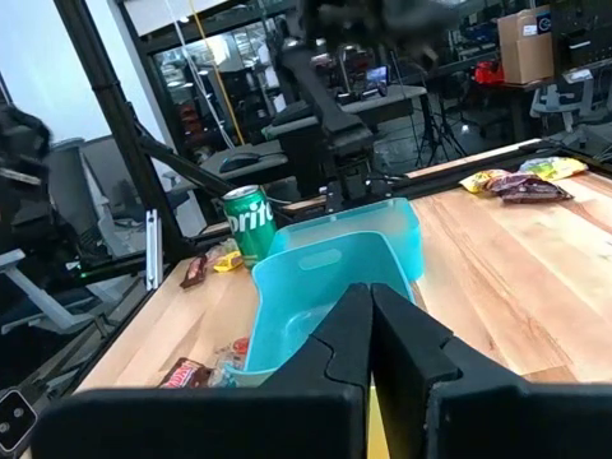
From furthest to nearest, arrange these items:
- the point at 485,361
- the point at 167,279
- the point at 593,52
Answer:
the point at 593,52, the point at 167,279, the point at 485,361

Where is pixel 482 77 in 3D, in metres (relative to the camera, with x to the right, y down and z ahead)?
(1.222, -1.053, 2.768)

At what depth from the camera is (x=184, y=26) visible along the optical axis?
3650 mm

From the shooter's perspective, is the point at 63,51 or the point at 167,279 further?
the point at 63,51

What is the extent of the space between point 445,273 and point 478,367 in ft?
1.433

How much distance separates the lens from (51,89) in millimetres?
2530

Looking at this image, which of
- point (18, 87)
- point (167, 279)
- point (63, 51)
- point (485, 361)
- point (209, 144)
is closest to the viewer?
point (485, 361)

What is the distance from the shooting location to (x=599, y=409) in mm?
33

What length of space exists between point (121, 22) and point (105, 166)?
4.102 feet

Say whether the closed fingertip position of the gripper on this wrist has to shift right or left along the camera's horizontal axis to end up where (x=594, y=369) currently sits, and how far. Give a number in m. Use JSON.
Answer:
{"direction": "right", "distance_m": 0.193}

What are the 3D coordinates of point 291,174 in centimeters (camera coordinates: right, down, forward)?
(-4.0, -16.4, 122.8)

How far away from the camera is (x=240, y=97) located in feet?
12.164

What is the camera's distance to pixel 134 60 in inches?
139.89

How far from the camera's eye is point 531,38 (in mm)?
2149

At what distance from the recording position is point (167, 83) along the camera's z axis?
145.72 inches

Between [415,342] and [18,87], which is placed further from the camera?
[18,87]

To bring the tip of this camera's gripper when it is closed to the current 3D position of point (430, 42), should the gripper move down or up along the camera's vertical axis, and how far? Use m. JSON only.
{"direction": "up", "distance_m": 0.241}

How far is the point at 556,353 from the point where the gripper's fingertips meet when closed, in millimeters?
283

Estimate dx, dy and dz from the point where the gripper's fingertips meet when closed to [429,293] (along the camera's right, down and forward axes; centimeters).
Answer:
(11.7, 5.2, 33.7)

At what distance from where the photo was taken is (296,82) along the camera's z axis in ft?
2.575

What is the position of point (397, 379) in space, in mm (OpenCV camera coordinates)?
(17, 27, 75)

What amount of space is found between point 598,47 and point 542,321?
2.464 m

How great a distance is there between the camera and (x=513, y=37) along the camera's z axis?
2.200m

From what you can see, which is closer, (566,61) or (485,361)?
(485,361)

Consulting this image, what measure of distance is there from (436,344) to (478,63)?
327.3cm

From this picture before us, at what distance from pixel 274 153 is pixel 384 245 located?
0.883 meters

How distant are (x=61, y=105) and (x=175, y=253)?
229.4 centimetres
